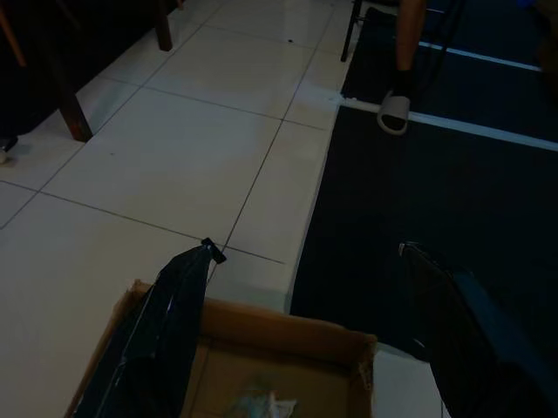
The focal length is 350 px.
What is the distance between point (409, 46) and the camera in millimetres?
1129

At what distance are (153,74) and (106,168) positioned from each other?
0.47 metres

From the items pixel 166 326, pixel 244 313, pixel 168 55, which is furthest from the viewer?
pixel 168 55

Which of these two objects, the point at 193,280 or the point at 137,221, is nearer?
the point at 193,280

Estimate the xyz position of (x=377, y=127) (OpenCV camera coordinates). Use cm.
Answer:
(32.8, -26.4, 118.1)

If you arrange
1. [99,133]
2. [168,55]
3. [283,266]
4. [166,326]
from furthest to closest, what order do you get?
[168,55] > [99,133] > [283,266] > [166,326]

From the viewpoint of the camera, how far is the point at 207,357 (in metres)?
0.70

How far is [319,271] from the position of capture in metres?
0.85

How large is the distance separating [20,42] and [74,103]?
49.1cm

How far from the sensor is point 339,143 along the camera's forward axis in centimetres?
112.5

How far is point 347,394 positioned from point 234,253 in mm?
392

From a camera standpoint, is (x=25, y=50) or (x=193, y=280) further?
(x=25, y=50)

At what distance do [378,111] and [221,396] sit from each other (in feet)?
3.26

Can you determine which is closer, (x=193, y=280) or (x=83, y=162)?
(x=193, y=280)

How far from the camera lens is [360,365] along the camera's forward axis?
59.4 centimetres

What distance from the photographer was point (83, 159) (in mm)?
1011

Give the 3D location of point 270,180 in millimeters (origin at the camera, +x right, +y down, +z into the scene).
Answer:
(-25, -74, 1016)

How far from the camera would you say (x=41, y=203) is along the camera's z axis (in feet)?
3.01

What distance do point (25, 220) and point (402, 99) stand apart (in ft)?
3.77

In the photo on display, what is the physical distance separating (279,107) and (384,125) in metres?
0.36

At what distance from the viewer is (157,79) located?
1266 millimetres

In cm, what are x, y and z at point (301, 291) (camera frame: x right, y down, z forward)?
(5.0, 19.6, 81.9)

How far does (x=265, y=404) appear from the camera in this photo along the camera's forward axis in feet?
2.14
